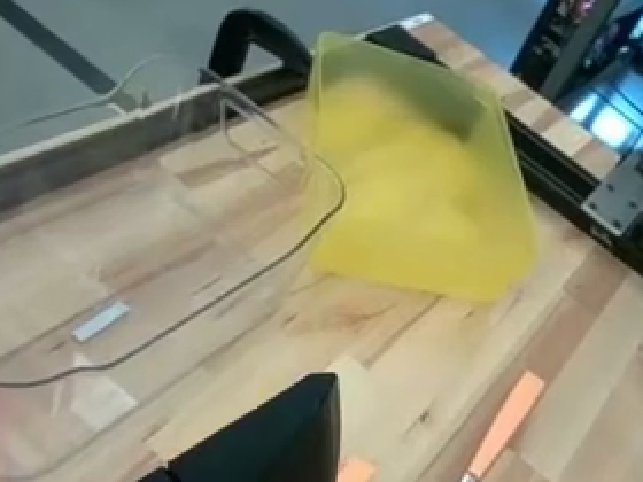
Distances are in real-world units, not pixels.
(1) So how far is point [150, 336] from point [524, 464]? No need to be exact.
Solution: 27 centimetres or so.
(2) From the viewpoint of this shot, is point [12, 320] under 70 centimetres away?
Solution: yes
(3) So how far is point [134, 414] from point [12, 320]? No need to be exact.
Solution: Best guess: 9 centimetres.
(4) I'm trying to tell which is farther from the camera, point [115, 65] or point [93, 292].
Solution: Point [115, 65] is more distant.
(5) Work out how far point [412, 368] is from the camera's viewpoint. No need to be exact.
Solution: I'd say 54 centimetres.
